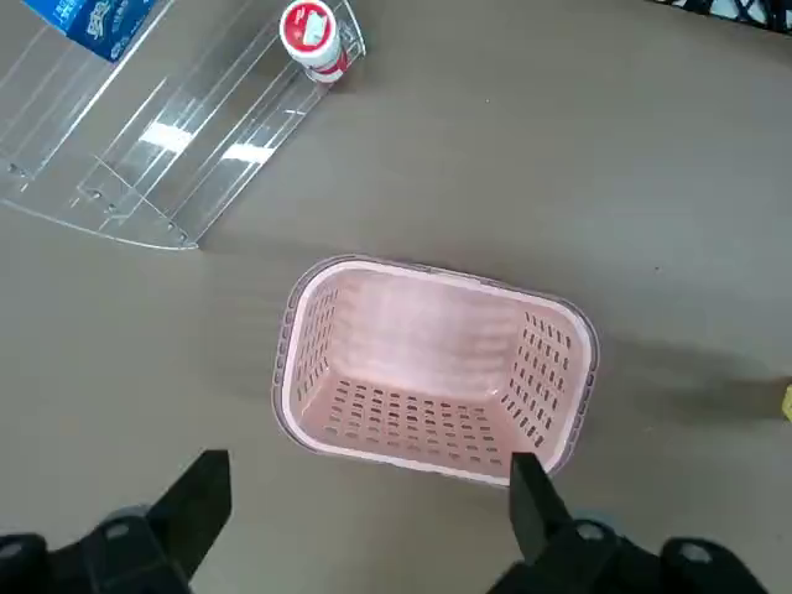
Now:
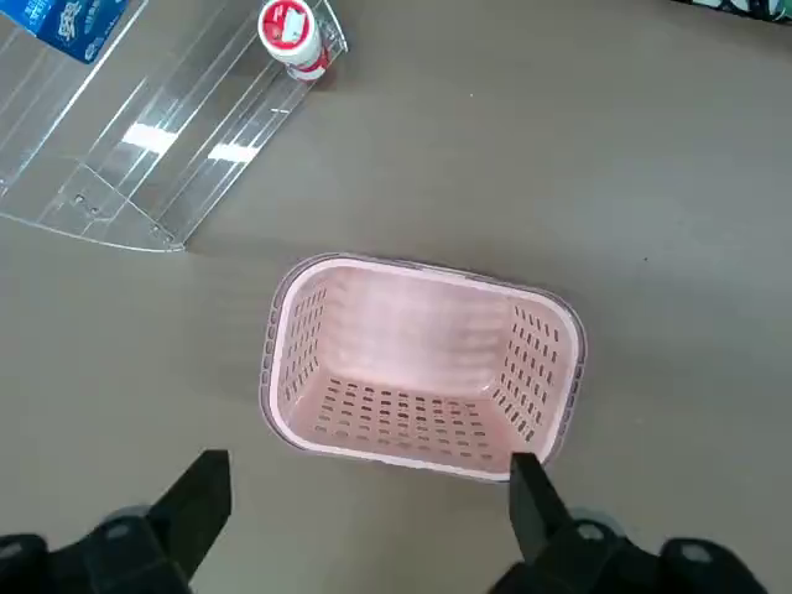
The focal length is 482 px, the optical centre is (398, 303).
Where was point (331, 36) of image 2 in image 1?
[349, 39]
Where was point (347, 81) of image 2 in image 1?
[365, 83]
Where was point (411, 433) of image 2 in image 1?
[420, 436]
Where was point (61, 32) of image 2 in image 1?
[89, 31]
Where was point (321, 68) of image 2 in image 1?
[339, 71]
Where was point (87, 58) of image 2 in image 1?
[112, 57]
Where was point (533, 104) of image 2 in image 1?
[550, 111]
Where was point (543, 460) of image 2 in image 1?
[552, 465]
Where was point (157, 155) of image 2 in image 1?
[175, 154]
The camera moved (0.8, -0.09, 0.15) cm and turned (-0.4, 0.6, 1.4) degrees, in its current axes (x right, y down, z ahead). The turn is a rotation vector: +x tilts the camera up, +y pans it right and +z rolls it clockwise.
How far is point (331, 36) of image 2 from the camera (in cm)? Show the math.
Same point in image 1: (349, 39)
Lens distortion: small
Without the rotation = (349, 39) rotated by (0.4, -0.6, -1.4) degrees = (337, 36)
Disparity in x = 337 - 331 = 6 px, too small to triangulate
Depth by eye ~ 54.2 cm
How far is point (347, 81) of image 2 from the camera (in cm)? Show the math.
Same point in image 1: (365, 83)
Lens distortion: small
Without the rotation = (365, 83) rotated by (0.4, -0.6, -1.4) degrees = (354, 80)
Disparity in x = 354 - 347 = 7 px, too small to triangulate
Depth by eye ~ 56.7 cm
